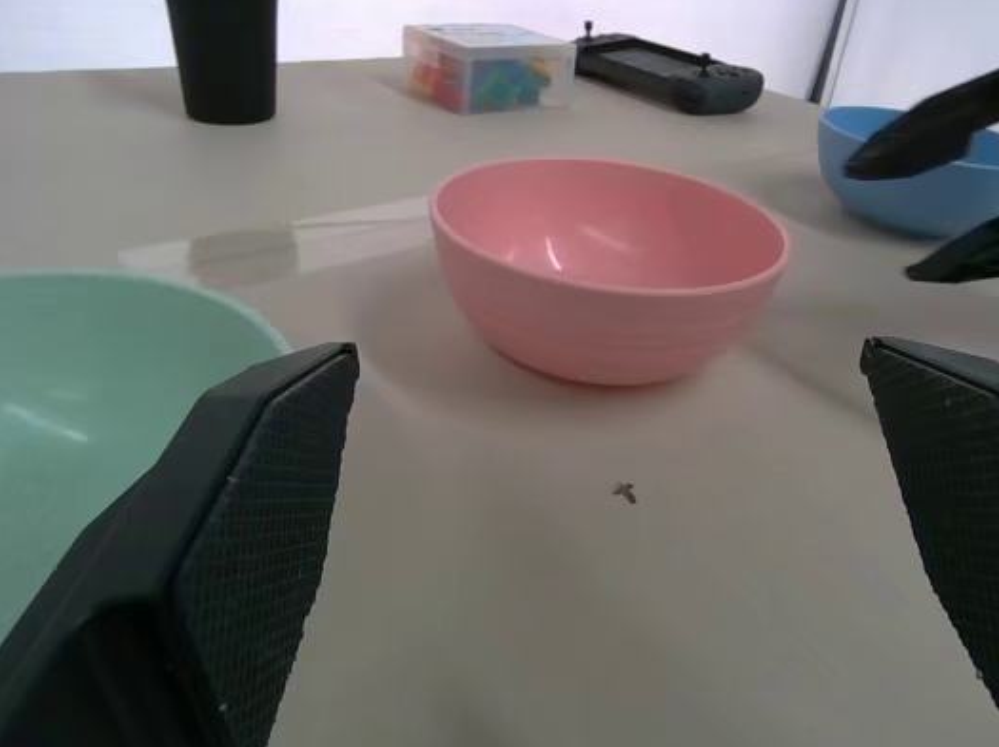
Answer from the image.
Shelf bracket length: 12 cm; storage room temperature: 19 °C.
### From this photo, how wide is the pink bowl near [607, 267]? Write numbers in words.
One hundred fifteen millimetres.

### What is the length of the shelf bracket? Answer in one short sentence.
The shelf bracket is 12 cm long.

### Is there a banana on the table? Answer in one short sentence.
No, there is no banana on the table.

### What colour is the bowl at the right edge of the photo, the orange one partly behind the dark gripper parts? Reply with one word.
Blue

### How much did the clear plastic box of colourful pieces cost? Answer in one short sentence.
I can't tell its price from the photo.

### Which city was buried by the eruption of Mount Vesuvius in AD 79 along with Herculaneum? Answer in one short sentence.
Pompeii was buried by that eruption along with Herculaneum.

